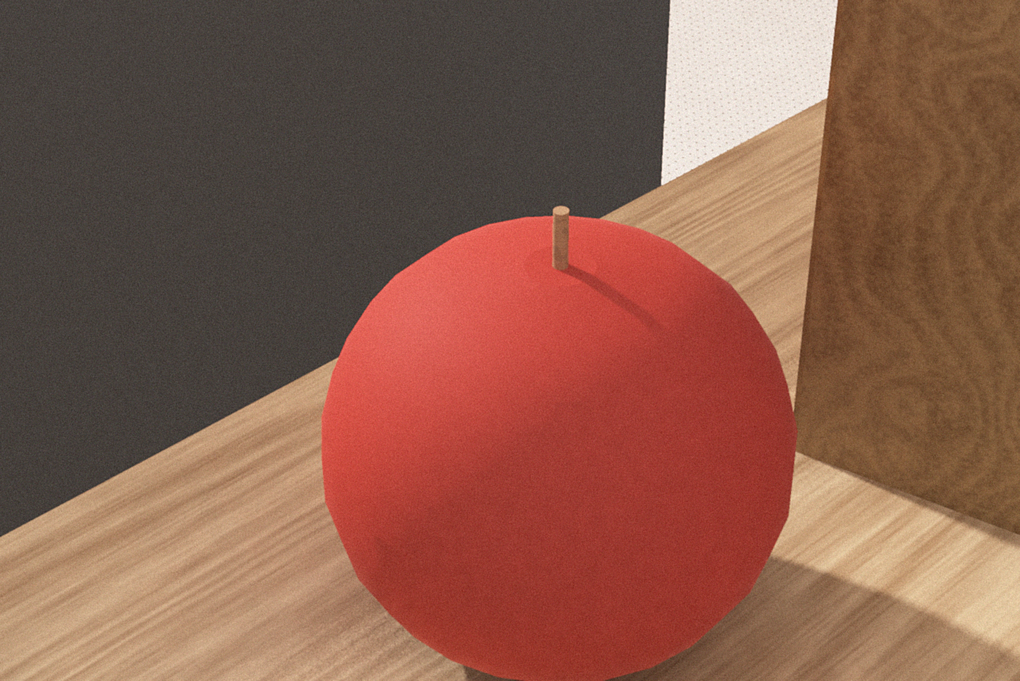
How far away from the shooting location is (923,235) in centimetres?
33.1

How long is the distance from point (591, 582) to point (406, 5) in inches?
19.03

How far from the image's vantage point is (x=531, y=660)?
0.295m

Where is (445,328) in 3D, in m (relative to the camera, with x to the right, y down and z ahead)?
(-0.010, -0.002, 0.290)

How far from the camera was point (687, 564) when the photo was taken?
28.6cm

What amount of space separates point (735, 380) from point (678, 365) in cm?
1.1

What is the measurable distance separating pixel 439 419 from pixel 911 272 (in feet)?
0.330

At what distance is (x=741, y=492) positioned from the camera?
29.0 cm

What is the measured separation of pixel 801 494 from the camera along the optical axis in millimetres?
363

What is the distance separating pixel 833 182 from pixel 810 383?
45 mm

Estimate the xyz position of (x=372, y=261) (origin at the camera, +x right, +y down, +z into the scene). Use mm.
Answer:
(-57, -33, 784)

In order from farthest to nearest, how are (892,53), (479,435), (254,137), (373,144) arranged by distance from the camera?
(373,144) → (254,137) → (892,53) → (479,435)

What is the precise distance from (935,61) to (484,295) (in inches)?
3.41

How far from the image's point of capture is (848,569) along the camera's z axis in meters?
0.346

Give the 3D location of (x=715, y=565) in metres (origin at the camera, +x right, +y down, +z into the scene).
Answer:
(0.032, 0.035, 0.291)

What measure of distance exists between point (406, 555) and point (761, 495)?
0.184 ft

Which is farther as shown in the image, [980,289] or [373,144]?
[373,144]

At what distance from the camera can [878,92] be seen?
32.1 cm

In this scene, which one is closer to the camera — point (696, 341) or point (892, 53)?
point (696, 341)

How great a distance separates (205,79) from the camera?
679 millimetres

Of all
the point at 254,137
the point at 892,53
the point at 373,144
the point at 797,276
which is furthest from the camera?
the point at 373,144

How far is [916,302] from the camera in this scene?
33.9 cm
